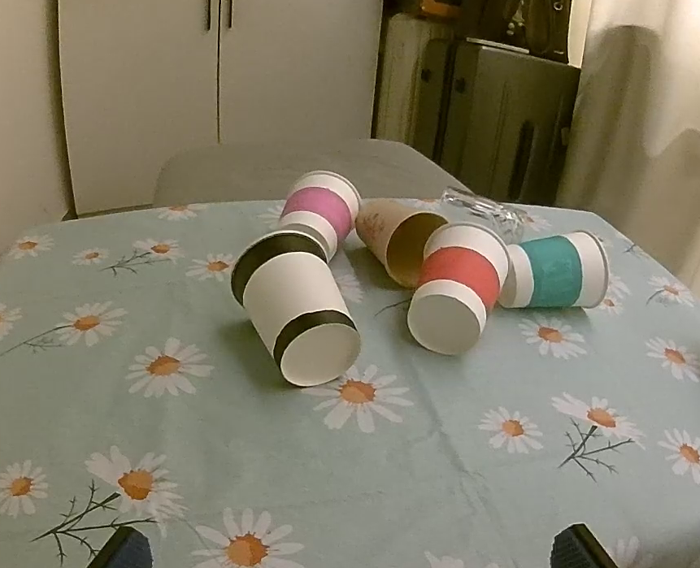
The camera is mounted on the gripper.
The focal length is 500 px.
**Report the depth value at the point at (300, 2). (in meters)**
1.384 m or so.

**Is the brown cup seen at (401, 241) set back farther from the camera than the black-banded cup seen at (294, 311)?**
yep

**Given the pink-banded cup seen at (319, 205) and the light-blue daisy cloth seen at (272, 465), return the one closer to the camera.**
The light-blue daisy cloth is closest.

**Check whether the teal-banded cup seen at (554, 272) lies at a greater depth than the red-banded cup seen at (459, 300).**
yep

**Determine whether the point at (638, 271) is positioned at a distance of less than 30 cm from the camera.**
nope

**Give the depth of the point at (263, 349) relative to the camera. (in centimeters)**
The point at (263, 349) sits about 35.0 cm away.

